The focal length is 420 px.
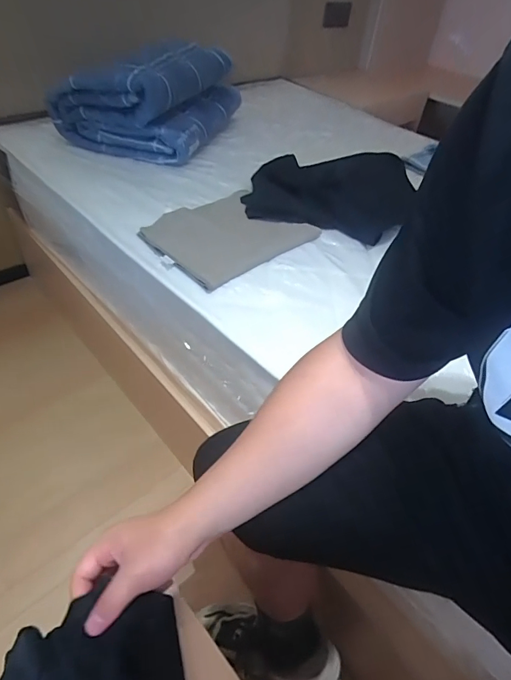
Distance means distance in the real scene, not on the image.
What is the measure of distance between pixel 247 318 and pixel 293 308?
8.4cm

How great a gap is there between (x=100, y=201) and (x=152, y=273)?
30.5 centimetres

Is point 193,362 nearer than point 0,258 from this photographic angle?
Yes

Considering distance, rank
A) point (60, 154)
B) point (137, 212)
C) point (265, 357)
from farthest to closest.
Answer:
point (60, 154)
point (137, 212)
point (265, 357)

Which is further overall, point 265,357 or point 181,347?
point 181,347

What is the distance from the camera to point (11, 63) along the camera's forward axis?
0.897 m

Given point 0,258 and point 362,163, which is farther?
point 0,258

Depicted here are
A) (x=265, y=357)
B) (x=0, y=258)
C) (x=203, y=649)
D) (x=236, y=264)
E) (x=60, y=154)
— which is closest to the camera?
(x=203, y=649)

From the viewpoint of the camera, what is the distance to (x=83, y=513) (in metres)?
0.950

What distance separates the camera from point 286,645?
2.165ft

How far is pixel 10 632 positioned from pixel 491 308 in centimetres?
96.0

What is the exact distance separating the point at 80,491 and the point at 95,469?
5.7cm

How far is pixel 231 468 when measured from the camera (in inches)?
15.22

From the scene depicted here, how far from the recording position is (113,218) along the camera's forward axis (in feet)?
2.832

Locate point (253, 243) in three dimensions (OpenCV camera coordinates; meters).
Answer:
(-0.004, -0.188, 0.816)

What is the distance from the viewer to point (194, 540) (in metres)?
0.382

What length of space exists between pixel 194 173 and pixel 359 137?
580mm

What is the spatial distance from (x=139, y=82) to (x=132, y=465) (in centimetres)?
87.0

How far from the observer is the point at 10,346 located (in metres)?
1.244

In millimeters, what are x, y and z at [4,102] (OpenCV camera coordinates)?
(-632, -598, 1051)

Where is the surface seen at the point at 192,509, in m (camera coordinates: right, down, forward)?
(-0.058, 0.157, 0.387)

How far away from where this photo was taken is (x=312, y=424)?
37.5 cm

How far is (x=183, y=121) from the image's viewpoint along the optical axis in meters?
1.030
